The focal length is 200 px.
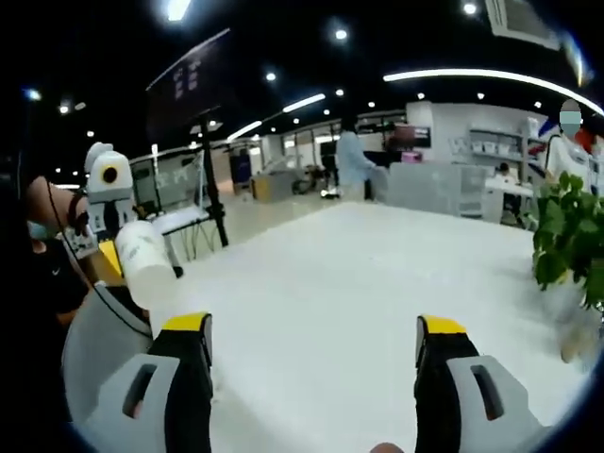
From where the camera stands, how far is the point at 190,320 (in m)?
0.090

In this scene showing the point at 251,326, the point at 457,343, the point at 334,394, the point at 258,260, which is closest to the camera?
the point at 457,343

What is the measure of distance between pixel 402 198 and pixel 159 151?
678.6 centimetres

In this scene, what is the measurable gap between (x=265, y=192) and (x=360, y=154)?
3460mm

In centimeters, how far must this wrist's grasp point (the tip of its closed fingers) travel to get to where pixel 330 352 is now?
21.4

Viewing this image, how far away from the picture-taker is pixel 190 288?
1.586 ft

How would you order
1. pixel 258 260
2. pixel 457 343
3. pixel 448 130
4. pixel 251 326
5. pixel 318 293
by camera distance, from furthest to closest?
pixel 448 130, pixel 258 260, pixel 318 293, pixel 251 326, pixel 457 343

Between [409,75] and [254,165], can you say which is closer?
[409,75]

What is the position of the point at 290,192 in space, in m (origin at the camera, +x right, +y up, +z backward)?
(-0.570, 1.013, -5.481)

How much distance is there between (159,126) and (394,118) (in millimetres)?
5684

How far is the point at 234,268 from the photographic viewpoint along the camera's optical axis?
587 mm

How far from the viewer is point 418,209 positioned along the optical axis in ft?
3.200

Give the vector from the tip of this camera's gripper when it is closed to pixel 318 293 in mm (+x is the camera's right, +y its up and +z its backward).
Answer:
(6, -92, -312)

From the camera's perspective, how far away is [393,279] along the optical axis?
45.1 centimetres

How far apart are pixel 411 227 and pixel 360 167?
5.681 ft

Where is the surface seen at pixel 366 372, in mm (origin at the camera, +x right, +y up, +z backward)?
(83, -214, -235)

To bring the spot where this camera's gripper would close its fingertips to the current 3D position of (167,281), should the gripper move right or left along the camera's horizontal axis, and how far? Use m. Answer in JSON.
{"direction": "left", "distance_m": 0.147}

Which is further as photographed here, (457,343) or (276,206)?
(276,206)

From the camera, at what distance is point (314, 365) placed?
0.259 meters

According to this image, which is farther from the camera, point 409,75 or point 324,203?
point 324,203

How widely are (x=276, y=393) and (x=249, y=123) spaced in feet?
20.557

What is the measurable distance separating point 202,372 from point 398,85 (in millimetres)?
5000

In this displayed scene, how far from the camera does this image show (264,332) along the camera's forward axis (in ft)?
1.101

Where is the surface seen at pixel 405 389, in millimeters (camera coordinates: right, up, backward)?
(133, -225, -190)

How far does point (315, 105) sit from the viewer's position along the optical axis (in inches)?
190.82

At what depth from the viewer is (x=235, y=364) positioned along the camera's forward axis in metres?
0.261

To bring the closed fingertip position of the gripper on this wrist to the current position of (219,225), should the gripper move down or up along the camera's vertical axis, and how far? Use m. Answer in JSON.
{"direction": "up", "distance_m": 0.075}
